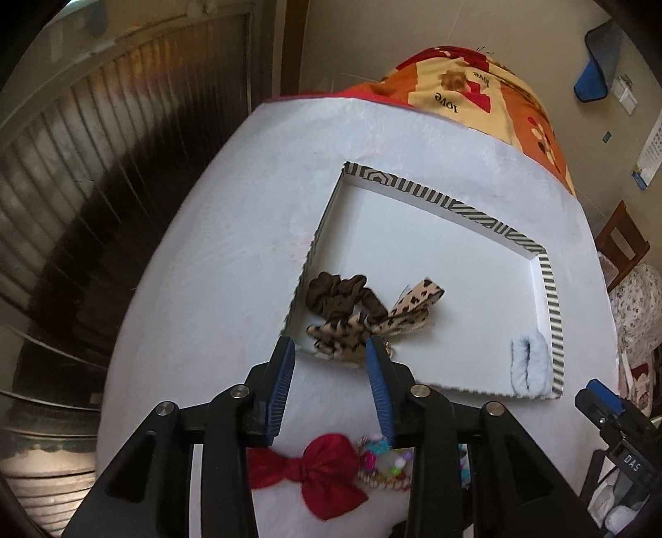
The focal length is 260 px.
measured depth of the spot at pixel (450, 218):
31.1 cm.
distance from the spot at pixel (148, 234) to the spot at pixel (279, 111):
29.7 cm.
the spot at pixel (285, 142) ↔ the spot at pixel (450, 218) distance:
25.9 cm.
the spot at pixel (285, 142) depth value:
33.4 cm.
distance from camera to the spot at pixel (279, 111):
35.5 cm.
camera-nearest of the spot at pixel (346, 279) and the spot at pixel (224, 406):
The spot at pixel (224, 406).
the spot at pixel (214, 227) distance from lens:
25.3 cm.
